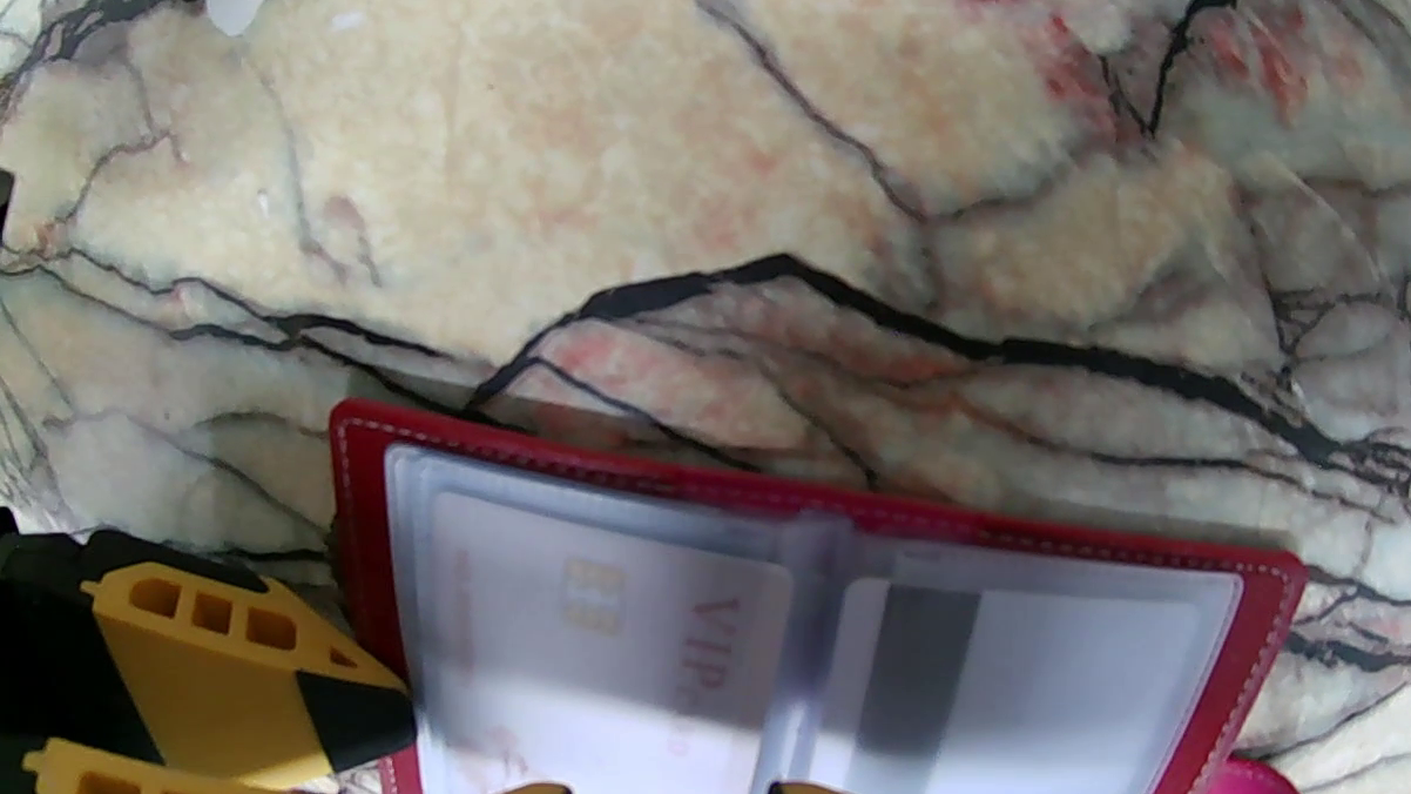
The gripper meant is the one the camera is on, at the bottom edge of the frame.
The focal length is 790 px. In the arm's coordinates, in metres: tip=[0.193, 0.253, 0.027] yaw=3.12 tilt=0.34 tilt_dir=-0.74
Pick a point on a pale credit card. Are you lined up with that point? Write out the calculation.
Pale credit card: pixel (657, 624)
Spot straight below the gripper: (726, 675)
Gap right in the image ≈ -0.010 m
Gap up in the image ≈ 0.008 m
Image right, in the arm's axes = (cos(yaw), sin(yaw)) = (cos(3.12), sin(3.12)) = (-1.000, 0.022)
Image up, in the arm's axes = (-sin(yaw), cos(yaw)) = (-0.022, -1.000)
Move = gap right × image right + gap up × image up = -0.010 × (-1.000, 0.022) + 0.008 × (-0.022, -1.000) = (0.010, -0.008) m
New position = tip + move = (0.193, 0.253) + (0.010, -0.008) = (0.203, 0.245) m
Distance to move = √(0.010² + (-0.008)²) = 0.013 m
Lined up (within 0.02 m)? 0.013 < 0.02, so yes
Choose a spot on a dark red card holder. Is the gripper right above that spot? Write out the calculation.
Dark red card holder: pixel (364, 506)
Spot straight below the gripper: (726, 675)
Gap right in the image ≈ -0.061 m
Gap up in the image ≈ 0.018 m
Image right, in the arm's axes = (cos(yaw), sin(yaw)) = (cos(3.12), sin(3.12)) = (-1.000, 0.022)
Image up, in the arm's axes = (-sin(yaw), cos(yaw)) = (-0.022, -1.000)
Move = gap right × image right + gap up × image up = -0.061 × (-1.000, 0.022) + 0.018 × (-0.022, -1.000) = (0.061, -0.019) m
New position = tip + move = (0.193, 0.253) + (0.061, -0.019) = (0.254, 0.234) m
Distance to move = √(0.061² + (-0.019)²) = 0.064 m
Lined up (within 0.02 m)? 0.064 ≥ 0.02, so no
